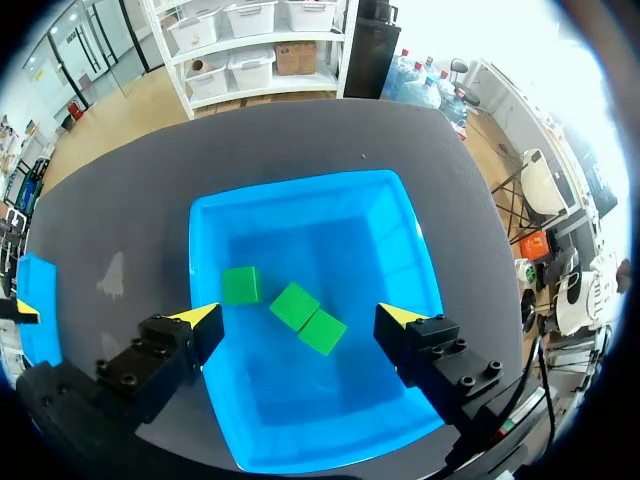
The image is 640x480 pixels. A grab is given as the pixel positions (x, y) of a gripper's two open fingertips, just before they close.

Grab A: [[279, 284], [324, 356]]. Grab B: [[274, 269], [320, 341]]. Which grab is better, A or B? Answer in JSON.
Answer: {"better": "A", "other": "finger_hits_object"}

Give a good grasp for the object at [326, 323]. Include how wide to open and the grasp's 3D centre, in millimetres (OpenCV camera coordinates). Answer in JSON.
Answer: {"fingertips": [[288, 338], [327, 296]], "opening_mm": 53, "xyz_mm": [1, 75, 178]}

